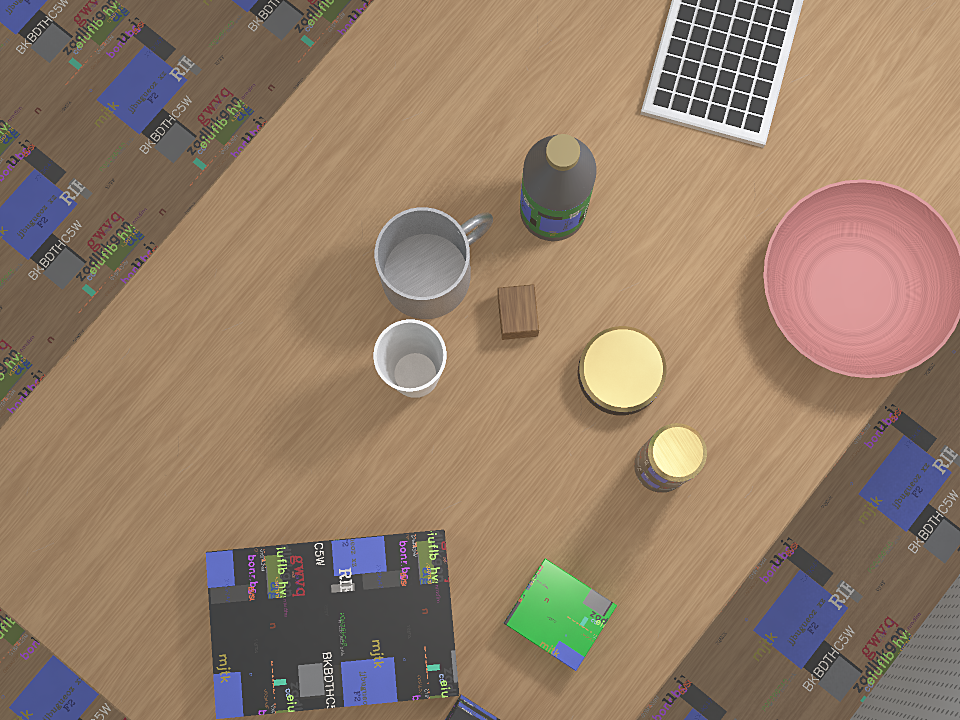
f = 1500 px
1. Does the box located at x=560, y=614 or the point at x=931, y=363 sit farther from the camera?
point at x=931, y=363
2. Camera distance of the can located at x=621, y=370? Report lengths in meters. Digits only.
1.46
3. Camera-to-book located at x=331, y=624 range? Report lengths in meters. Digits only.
1.43
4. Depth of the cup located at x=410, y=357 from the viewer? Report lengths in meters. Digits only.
1.50
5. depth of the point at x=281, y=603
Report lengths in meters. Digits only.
1.43
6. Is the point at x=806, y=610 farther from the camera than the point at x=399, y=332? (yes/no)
Yes
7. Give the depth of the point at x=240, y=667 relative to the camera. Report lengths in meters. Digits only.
1.42
